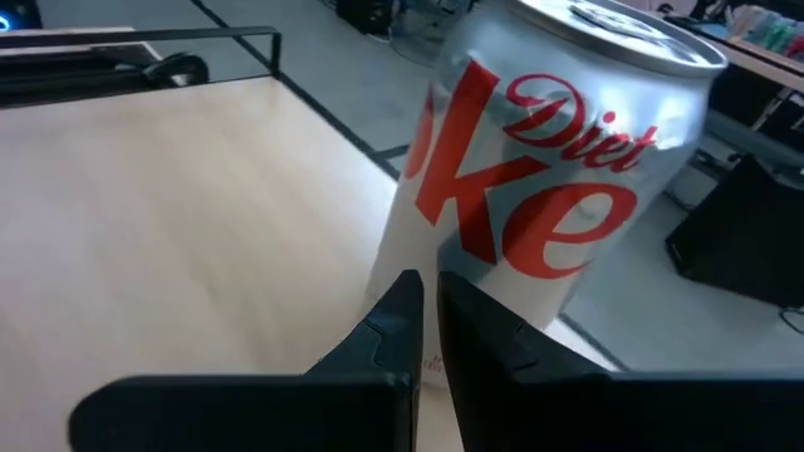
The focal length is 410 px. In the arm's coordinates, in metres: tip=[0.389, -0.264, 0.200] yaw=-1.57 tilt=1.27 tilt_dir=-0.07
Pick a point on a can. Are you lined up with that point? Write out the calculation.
Can: pixel (562, 121)
Going straight down, the gripper lands at: (396, 400)
Offset right in the image ≈ 0.011 m
Offset up in the image ≈ 0.004 m
Image right, in the arm's axes = (cos(yaw), sin(yaw)) = (cos(-1.57), sin(-1.57)) = (0.001, -1.000)
Image up, in the arm's axes = (-sin(yaw), cos(yaw)) = (1.000, 0.001)
Move = offset right * image right + offset up * image up = 0.011 * (0.001, -1.000) + 0.004 * (1.000, 0.001) = (0.004, -0.011) m
New position = tip + move = (0.389, -0.264) + (0.004, -0.011) = (0.393, -0.275) m
Distance to move = sqrt(0.004^2 + (-0.011)^2) = 0.012 m
Lined up (within 0.02 m)? 0.012 < 0.02, so yes
